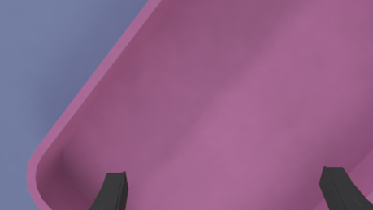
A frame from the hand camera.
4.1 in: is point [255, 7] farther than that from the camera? yes
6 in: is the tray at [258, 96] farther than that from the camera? yes
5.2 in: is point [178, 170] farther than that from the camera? yes
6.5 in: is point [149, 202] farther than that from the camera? yes
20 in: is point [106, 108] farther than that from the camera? no
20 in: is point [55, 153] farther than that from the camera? no
